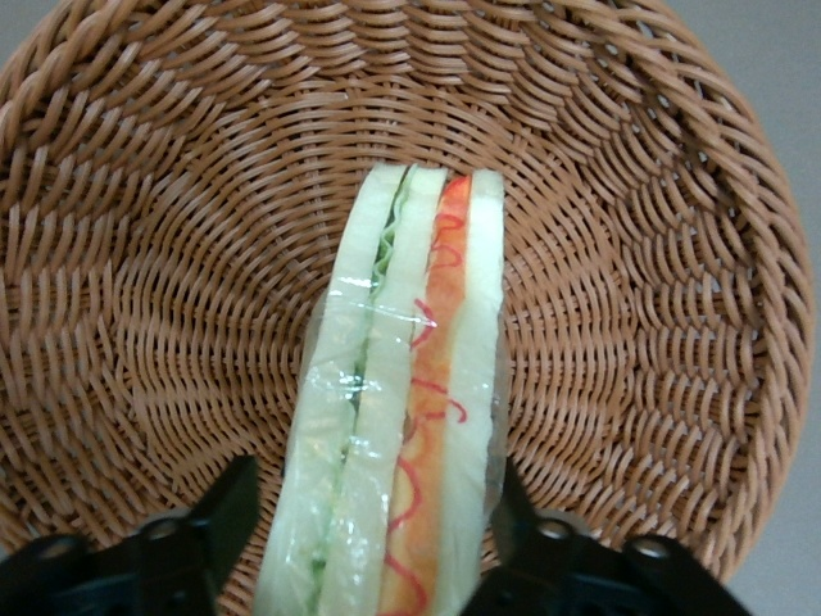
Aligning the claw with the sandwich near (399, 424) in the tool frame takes 0.8 cm to the right and 3.2 cm up.
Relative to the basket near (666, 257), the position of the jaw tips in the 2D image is lower.
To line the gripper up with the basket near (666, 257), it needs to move 10.5 cm to the right.
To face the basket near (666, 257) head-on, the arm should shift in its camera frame up.
